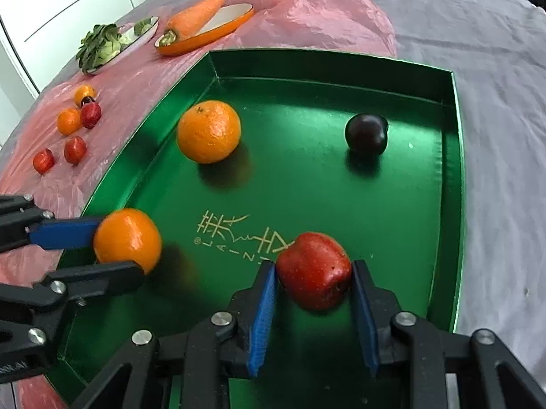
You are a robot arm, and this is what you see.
Q1. Any idea how far the pink plastic sheet at [292, 16] is from the small dark fruit at [365, 131] in centimeters?
A1. 21.6

Q2. How far is the red apple at [314, 268] from me, looking through this camera in centimeters?
A2. 10.6

Q3. Which is closest to the camera between the pink plastic sheet at [292, 16] and the small dark fruit at [365, 131]?
A3. small dark fruit

Q4. What width must the gripper clear to close on the red apple at [314, 268] in centimeters?
A4. 3.0

Q5. open gripper how much for the small dark fruit at [365, 131] in centimeters?
A5. 2.6

